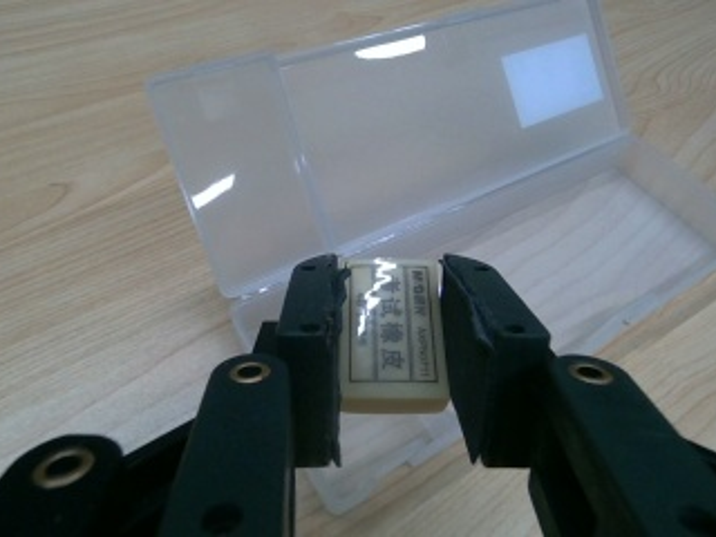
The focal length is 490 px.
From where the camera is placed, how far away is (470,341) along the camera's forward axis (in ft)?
0.27

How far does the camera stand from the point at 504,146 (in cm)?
21.2

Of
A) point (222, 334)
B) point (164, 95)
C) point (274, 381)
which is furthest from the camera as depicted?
point (222, 334)

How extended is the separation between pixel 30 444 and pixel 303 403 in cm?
11.7

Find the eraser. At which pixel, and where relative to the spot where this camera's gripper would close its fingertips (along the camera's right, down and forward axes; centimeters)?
(392,336), offset (0.1, 0.6, -1.5)

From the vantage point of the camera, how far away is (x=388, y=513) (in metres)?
0.14

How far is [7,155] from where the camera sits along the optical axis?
0.694 ft

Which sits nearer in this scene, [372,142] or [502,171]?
[372,142]

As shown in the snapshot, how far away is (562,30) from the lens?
22.5 cm

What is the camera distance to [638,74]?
31.5 centimetres

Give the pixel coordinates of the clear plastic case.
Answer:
(585, 258)

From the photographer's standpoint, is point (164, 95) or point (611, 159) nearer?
point (164, 95)

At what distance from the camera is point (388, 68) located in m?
0.18

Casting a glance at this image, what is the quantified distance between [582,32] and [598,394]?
0.22m

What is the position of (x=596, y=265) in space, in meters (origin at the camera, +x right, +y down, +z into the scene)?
(0.104, -0.001, 0.214)

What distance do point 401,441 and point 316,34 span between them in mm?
250

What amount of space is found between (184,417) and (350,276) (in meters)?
0.08

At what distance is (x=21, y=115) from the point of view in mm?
228

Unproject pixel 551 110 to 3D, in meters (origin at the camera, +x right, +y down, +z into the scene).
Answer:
(0.088, -0.072, 0.223)
